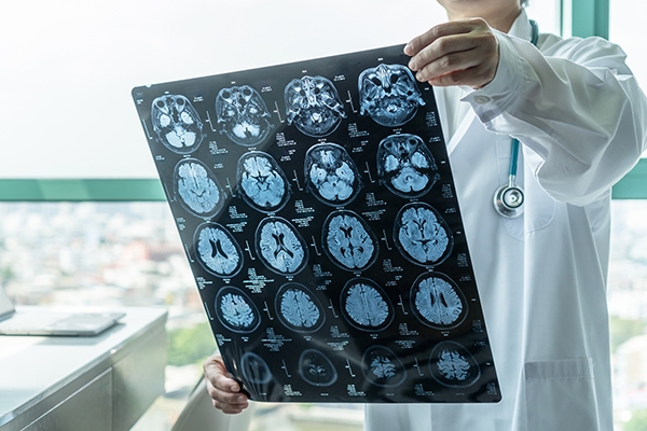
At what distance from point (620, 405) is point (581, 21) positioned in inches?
41.6

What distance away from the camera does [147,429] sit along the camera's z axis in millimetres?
1720

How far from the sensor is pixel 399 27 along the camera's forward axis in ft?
5.16

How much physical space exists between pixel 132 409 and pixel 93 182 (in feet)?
2.29

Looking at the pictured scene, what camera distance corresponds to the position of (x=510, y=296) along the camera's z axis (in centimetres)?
92

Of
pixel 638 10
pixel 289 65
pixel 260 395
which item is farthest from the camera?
pixel 638 10

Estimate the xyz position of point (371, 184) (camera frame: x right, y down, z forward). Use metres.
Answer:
(0.06, -0.04, 0.73)

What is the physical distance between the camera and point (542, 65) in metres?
0.70

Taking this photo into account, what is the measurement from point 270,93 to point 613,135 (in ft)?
1.43

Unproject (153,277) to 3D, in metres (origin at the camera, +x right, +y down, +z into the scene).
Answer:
(-0.51, 0.19, 1.72)

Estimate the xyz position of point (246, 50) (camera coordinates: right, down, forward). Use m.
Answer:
(-0.22, -0.46, 1.60)

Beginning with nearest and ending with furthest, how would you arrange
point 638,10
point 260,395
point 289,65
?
point 289,65 < point 260,395 < point 638,10

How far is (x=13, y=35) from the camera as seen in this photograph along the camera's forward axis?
169cm

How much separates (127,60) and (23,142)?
1.34ft

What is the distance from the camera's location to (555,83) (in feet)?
2.28

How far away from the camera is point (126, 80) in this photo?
5.42 feet

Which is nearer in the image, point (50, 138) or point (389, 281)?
point (389, 281)

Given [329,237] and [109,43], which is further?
[109,43]

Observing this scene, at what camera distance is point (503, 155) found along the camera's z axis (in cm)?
93

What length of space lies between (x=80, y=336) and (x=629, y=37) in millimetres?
1574

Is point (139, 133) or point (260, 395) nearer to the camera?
point (260, 395)

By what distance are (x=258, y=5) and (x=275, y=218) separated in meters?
1.01

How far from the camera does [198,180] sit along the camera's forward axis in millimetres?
799
